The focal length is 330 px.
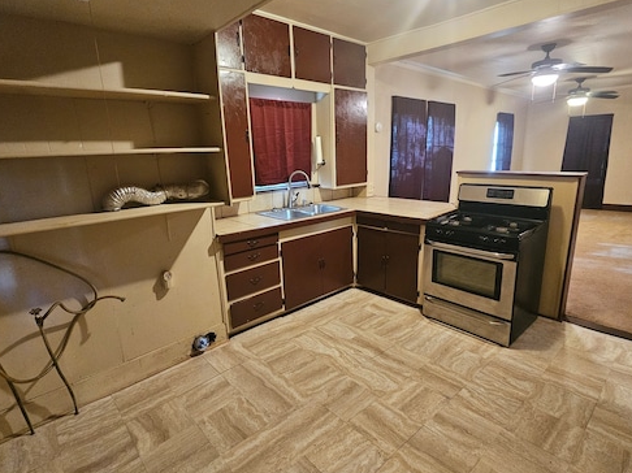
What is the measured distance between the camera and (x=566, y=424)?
1.76 meters

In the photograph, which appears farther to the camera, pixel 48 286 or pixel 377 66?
pixel 377 66

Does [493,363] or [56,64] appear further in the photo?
[493,363]

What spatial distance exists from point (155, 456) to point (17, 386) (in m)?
0.89

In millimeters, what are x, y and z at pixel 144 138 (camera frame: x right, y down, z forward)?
(-1134, -656, 2160)

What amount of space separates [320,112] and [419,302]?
85.5 inches

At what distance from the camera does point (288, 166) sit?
3.34 meters

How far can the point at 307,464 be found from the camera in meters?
1.59

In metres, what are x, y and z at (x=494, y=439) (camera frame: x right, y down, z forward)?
(0.92, 1.04, 1.69)

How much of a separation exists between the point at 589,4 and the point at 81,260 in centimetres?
380

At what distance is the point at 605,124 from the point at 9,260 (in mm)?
9743

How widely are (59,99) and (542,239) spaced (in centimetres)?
348

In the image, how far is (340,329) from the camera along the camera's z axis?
2.74m

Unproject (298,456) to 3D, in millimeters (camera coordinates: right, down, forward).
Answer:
(-86, 1090, 1635)

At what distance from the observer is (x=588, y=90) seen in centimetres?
652

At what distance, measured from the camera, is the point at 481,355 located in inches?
93.6

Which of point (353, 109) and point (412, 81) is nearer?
point (353, 109)

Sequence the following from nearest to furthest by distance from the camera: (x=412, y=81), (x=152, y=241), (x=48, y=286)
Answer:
(x=48, y=286), (x=152, y=241), (x=412, y=81)

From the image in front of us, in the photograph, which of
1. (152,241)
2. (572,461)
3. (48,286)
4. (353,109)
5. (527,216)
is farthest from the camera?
(353,109)

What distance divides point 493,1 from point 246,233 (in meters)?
2.74

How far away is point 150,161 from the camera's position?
2.20 meters

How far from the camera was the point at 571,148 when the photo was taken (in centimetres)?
744

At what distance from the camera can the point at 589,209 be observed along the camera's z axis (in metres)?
7.35
